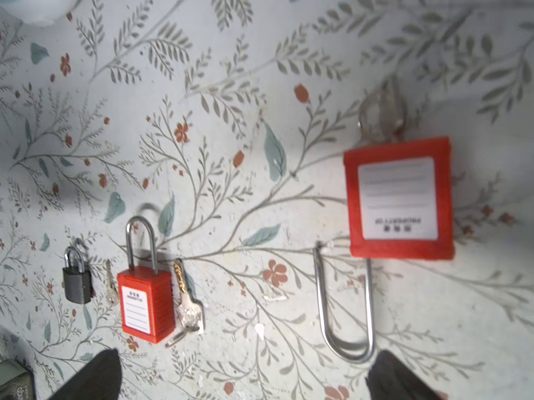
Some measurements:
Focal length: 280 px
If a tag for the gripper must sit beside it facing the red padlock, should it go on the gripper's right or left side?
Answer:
right
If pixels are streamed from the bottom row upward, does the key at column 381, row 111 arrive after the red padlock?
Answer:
yes
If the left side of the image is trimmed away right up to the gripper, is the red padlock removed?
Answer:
no
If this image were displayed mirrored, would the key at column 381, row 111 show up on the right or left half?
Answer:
left
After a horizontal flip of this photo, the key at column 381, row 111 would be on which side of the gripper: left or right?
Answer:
left
